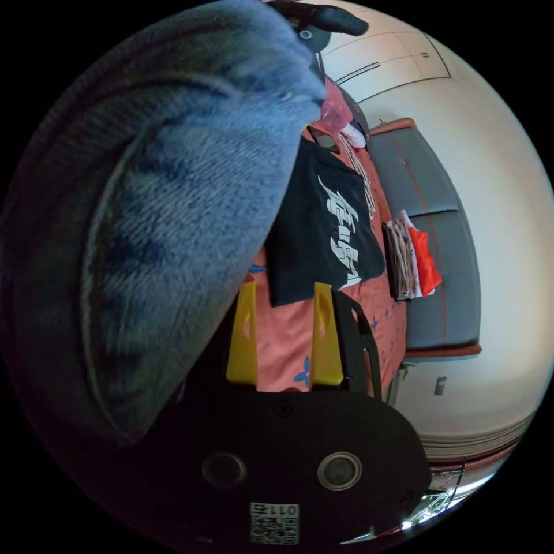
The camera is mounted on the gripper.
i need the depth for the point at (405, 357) It's 43.3 inches away.
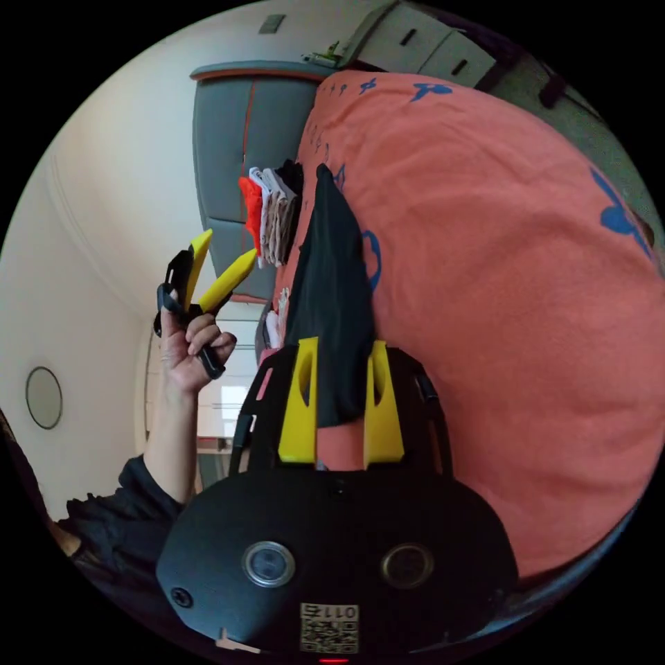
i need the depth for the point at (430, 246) It's 4.9 inches away.
